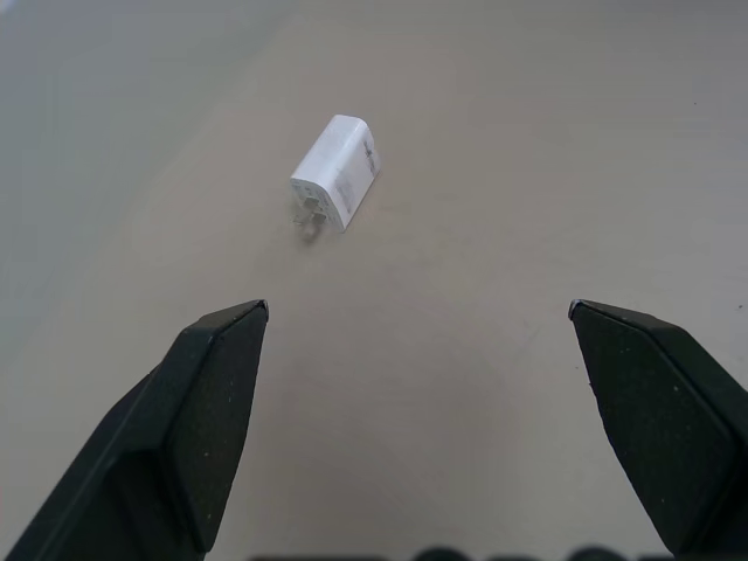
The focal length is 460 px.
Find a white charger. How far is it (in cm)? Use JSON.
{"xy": [333, 178], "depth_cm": 21.6}
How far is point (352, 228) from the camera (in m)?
0.24
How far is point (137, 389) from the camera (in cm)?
6.5
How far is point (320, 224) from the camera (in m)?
0.24
